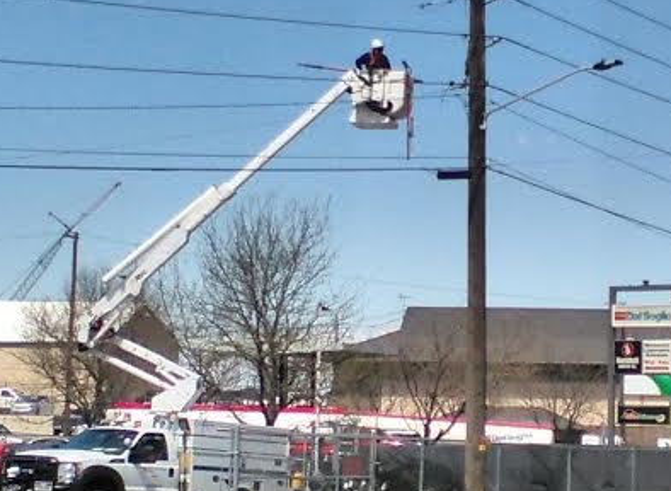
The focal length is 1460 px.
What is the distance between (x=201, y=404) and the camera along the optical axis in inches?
2049

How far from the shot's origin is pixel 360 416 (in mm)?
56422

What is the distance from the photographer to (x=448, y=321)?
77.0m

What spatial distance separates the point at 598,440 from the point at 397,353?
1342 centimetres

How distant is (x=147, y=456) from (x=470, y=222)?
24.7 feet

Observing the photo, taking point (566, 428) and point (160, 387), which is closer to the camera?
point (160, 387)

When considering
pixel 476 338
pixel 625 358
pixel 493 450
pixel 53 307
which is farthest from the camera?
pixel 53 307

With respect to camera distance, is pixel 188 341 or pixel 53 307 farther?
pixel 53 307

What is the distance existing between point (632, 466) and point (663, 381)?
40502 millimetres

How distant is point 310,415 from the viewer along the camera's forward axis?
52988 millimetres

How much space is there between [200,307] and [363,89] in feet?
80.8

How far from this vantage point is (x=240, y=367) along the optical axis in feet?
174

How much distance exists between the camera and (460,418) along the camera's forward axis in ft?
205

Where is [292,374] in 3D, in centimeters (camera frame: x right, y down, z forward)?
(-151, 447, 5113)

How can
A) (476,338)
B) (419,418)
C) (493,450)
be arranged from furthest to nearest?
(419,418) > (493,450) > (476,338)

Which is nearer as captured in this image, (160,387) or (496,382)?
(160,387)

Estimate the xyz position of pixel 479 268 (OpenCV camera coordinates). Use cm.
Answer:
(276, 44, 2798)

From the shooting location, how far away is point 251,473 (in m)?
28.9

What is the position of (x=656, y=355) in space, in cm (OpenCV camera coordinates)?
(1000, 342, 4537)

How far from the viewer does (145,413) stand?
30271 millimetres

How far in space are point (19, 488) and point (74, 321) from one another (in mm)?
35518

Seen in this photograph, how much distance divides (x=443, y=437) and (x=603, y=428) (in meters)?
12.9

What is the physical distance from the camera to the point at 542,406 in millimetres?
72619
